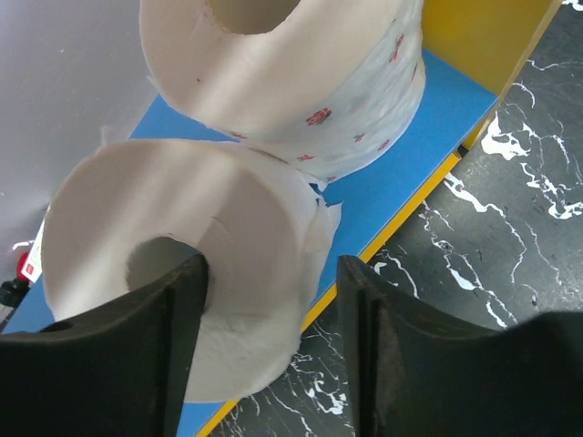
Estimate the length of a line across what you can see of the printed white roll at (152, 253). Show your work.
Real span: about 11.4 cm
Edge pixels: (46, 219), (309, 304)
Span in the image = sqrt((309 - 46)^2 + (304 - 219)^2) = 276 px
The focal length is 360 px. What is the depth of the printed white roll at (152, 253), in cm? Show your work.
Distance from the camera = focal length * real span / span in the image = 360 * 11.4 / 276 = 14.9 cm
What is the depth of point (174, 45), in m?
0.132
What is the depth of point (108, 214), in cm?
14.4
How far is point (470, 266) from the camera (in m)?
0.332
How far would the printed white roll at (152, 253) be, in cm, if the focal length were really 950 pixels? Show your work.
Distance from the camera = focal length * real span / span in the image = 950 * 11.4 / 276 = 39.2 cm
